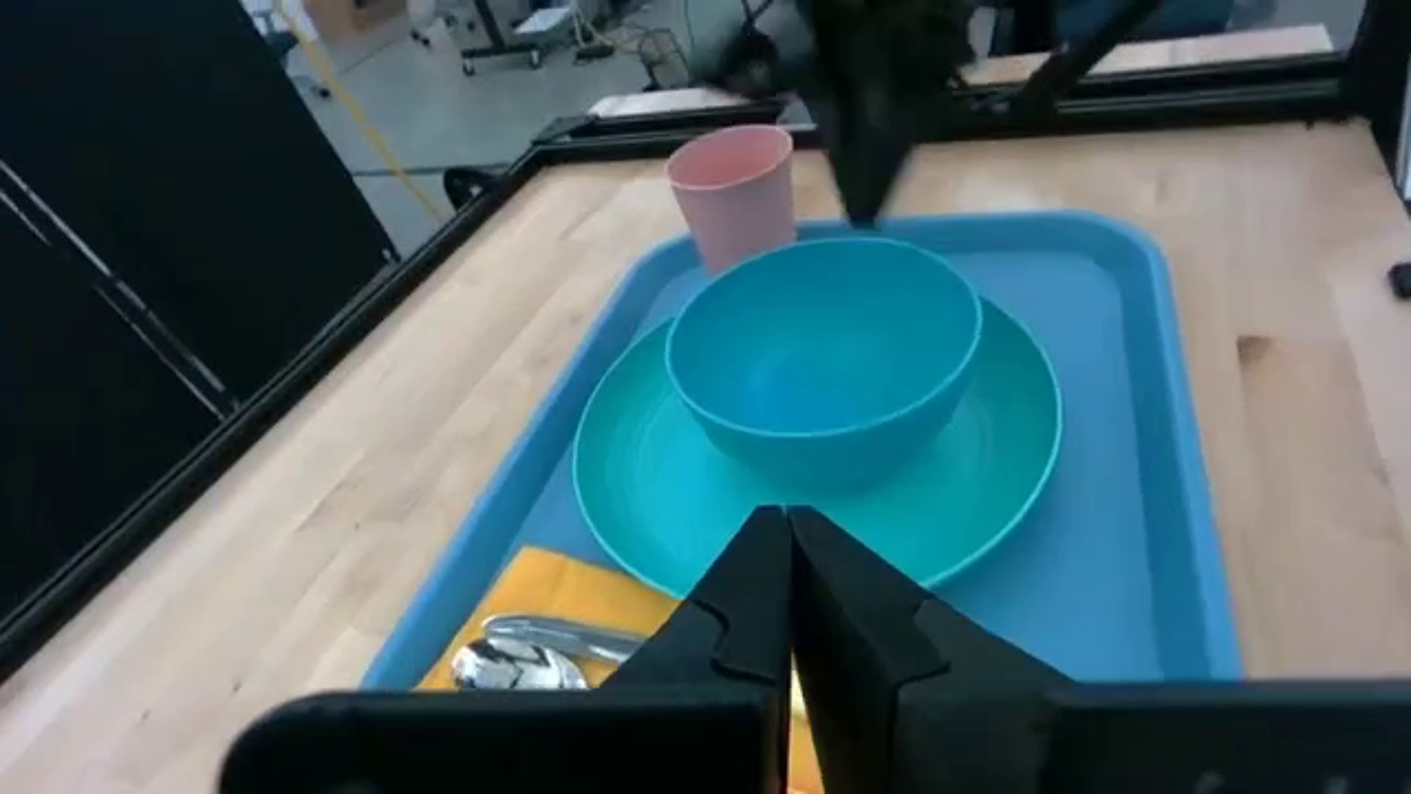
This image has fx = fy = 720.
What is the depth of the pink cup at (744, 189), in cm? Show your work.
Actual size ≈ 7.2 cm
Edges: (683, 215), (791, 170)
Size in pixels = √((791 − 683)² + (215 − 170)²) = 117 px
Distance = focal length × actual size / size in pixels = 720 × 7.2 / 117 = 44.3 cm
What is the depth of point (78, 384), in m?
1.90
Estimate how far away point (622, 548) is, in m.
0.36
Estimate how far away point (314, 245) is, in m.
2.59
